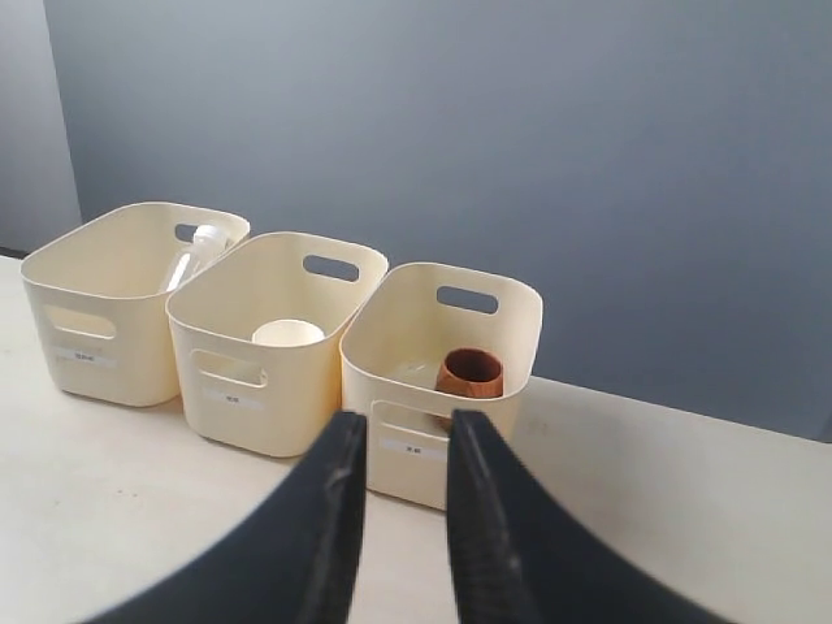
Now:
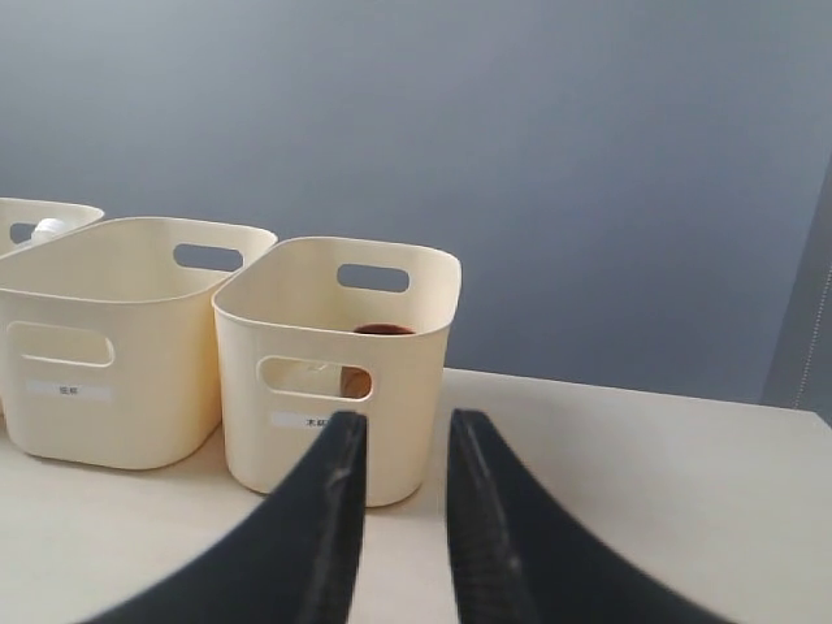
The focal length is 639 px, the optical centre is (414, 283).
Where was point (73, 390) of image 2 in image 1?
[236, 399]
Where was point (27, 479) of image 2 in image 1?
[201, 458]
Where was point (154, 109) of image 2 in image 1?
[285, 103]
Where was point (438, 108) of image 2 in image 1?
[543, 116]
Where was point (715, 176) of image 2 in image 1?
[817, 198]
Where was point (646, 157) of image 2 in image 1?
[747, 175]
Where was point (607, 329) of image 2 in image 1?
[689, 329]
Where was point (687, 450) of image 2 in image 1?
[732, 483]
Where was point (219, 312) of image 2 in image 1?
[345, 361]
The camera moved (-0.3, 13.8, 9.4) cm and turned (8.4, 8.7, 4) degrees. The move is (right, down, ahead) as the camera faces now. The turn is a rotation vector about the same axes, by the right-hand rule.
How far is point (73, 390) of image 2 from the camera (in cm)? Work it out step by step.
Same point in image 1: (236, 399)
Lens distortion: small
With the camera's turn undone = (236, 399) rotated by (-8.4, -8.7, -4) degrees = (129, 526)
Shift in y = 526 - 390 = 136 px
Pixels from centre = 526 - 283 = 243 px
Depth = (focal length * move down - pixels from centre * move ahead) / shift = (639 * 13.8 - 243 * 9.4) / 136 = (8818.2 - 2284.2) / 136 = 6534 / 136 = 48.0 cm
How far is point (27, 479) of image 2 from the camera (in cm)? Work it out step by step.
Same point in image 1: (201, 458)
Lens distortion: small
With the camera's turn undone = (201, 458) rotated by (-8.4, -8.7, -4) degrees = (88, 600)
Shift in y = 600 - 479 = 121 px
Pixels from centre = 600 - 283 = 317 px
Depth = (focal length * move down - pixels from centre * move ahead) / shift = (639 * 13.8 - 317 * 9.4) / 121 = (8818.2 - 2979.8) / 121 = 5838.4 / 121 = 48.3 cm
